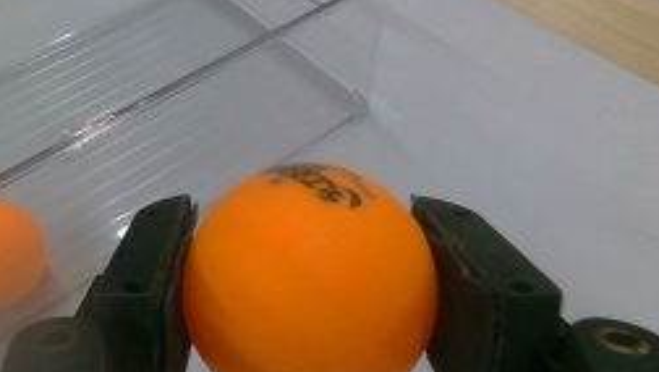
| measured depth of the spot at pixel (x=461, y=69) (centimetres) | 30.2 |
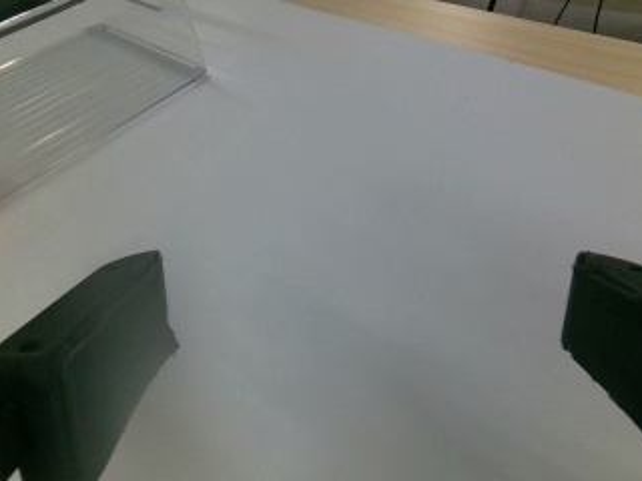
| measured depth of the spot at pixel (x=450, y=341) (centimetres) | 15.7 |
